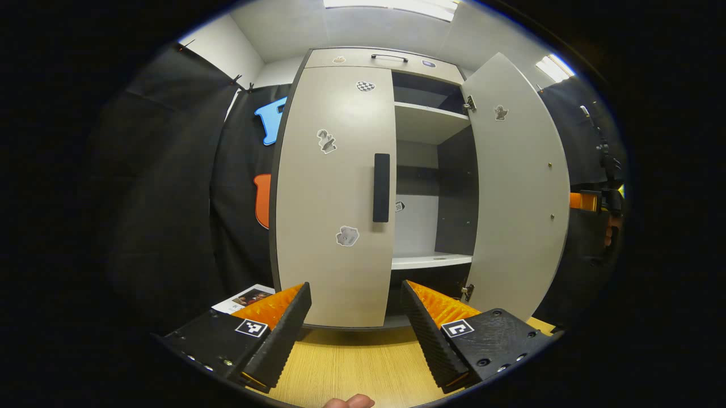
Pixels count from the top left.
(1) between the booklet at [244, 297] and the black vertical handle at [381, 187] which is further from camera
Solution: the booklet
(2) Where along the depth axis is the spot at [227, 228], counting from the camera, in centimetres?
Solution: 69.5 cm
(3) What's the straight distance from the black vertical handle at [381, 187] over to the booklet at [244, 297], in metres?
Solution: 0.620 m
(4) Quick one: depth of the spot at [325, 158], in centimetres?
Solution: 34.0 cm
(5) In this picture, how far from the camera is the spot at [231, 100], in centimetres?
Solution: 64.7 cm
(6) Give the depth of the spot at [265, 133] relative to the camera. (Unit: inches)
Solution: 28.1 in
